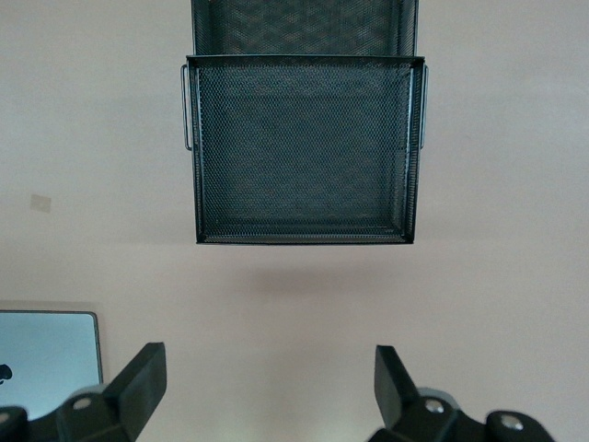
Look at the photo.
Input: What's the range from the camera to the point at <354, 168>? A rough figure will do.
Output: Somewhere near 21 in.
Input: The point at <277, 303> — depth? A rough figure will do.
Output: It's 23 in away.
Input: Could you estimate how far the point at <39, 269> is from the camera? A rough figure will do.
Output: The camera is 22 in from the point at <39, 269>.
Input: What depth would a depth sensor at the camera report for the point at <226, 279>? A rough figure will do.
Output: It's 22 in away.
